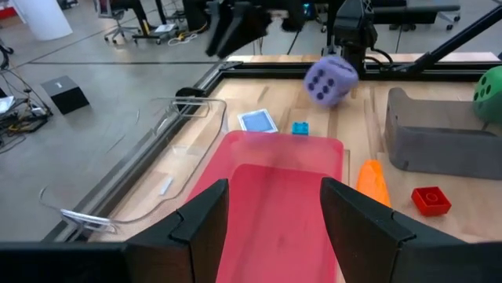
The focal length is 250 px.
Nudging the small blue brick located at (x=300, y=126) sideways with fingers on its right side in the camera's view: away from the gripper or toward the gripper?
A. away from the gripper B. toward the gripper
B
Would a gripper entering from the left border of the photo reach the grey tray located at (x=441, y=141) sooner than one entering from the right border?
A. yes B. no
B
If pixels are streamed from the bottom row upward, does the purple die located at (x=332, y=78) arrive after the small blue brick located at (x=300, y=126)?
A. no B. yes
B
